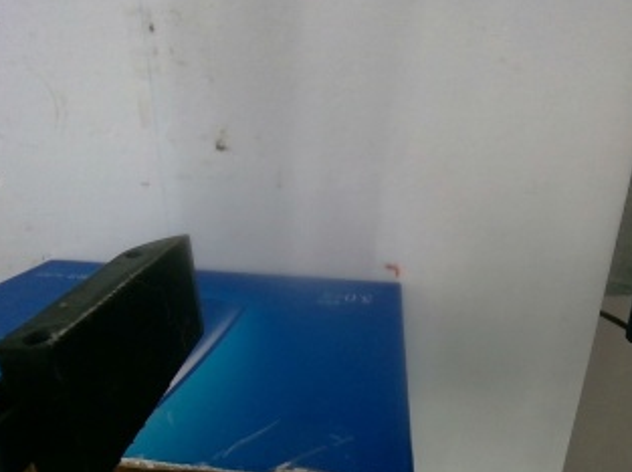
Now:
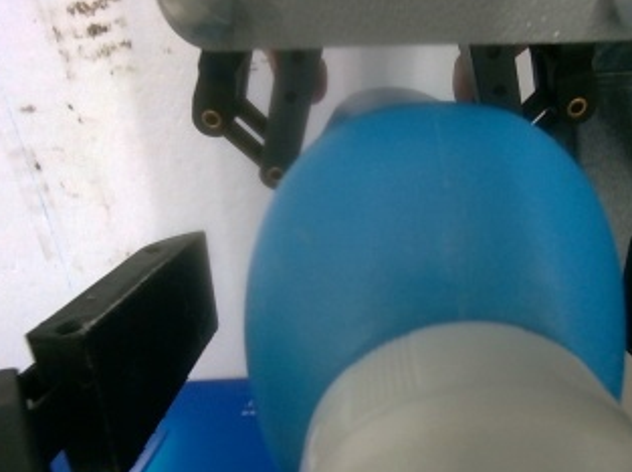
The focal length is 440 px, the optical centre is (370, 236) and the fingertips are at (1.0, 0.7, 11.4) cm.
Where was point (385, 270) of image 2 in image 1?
out of view
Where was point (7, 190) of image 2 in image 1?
[116, 49]
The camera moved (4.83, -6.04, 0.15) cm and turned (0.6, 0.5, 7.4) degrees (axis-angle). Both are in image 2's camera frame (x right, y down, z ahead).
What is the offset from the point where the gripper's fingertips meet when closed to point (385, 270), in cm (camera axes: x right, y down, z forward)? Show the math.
Match in image 1: out of view, so can't triangulate
Depth ≈ 7.4 cm
Right of the camera = (x − centre x) × depth / focal length = (385 − 370) × 7.4 / 440 = 0.3 cm
Down from the camera = (y − centre y) × depth / focal length = (270 − 236) × 7.4 / 440 = 0.6 cm
From the fingertips = (right, down, depth) − fingertips = (0.3, 0.6, 7.4) − (1.0, 0.7, 11.4) = (-0.7, -0.1, -4.0) cm
Between the fingers? maybe
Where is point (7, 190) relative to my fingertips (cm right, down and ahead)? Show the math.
Match in image 1: (116, 49)
Lens distortion: small
With the camera's turn undone = (116, 49) rotated by (-0.6, -0.5, -7.4) degrees = (90, 88)
Disparity in y = 88 − 190 = -102 px
Pixels from centre = 88 − 236 = -148 px
Depth = (focal length × move down − pixels from centre × move ahead) / disparity = (440 × (-6.04) − (-148) × 0.15) / (-102) = (-2657.6 − (-22.2)) / (-102) = -2635.4 / (-102) = 25.8 cm
Right of the camera ≈ -21.5 cm
Down from the camera ≈ -2.7 cm
From the fingertips = (right, down, depth) − fingertips = (-21.5, -2.7, 25.8) − (1.0, 0.7, 11.4) = (-22.5, -3.4, 14.4) cm
Between the fingers? no
